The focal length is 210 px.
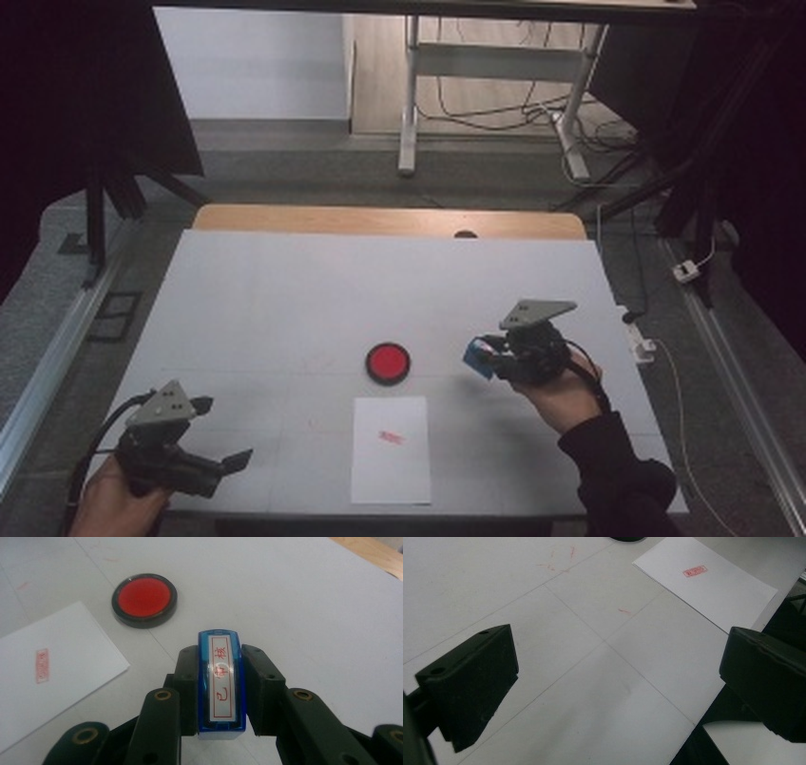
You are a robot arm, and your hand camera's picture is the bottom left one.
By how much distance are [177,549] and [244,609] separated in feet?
0.43

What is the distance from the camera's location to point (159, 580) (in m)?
0.23

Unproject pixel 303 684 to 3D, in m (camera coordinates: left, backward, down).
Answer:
(-0.095, -0.192, 0.031)

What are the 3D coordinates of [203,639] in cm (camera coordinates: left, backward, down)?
(-0.1, -9.4, -0.5)

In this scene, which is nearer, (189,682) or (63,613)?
(189,682)

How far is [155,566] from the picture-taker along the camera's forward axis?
0.26m

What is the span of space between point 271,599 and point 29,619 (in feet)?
0.88

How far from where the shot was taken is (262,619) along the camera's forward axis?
8.93 inches

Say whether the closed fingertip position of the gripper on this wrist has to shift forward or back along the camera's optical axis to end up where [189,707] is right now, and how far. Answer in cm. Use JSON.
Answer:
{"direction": "back", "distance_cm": 3.6}

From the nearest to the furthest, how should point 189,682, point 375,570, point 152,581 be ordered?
1. point 189,682
2. point 152,581
3. point 375,570

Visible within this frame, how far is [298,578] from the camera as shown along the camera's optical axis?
0.859ft

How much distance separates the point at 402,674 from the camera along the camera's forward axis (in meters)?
0.20

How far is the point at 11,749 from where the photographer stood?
15.7 cm

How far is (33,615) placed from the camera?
0.22 m

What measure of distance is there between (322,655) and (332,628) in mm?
40

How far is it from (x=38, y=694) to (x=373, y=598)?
14.75 inches

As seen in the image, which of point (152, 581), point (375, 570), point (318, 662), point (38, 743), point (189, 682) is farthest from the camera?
point (375, 570)

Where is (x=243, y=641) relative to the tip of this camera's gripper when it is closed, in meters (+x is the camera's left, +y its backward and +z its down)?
(-0.035, -0.100, -0.016)

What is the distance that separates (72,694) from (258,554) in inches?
10.86

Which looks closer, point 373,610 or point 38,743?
point 38,743

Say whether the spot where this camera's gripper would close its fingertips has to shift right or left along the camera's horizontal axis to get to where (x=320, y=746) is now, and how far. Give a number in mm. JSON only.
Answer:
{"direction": "right", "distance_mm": 20}

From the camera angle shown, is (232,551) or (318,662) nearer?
(318,662)

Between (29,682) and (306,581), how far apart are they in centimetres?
31.8

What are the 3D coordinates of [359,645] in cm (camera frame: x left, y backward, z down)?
(-16.7, -21.6, -0.5)

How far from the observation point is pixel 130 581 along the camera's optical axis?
0.23 m

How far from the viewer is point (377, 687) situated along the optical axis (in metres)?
0.19

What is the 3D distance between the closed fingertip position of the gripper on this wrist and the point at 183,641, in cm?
10.2
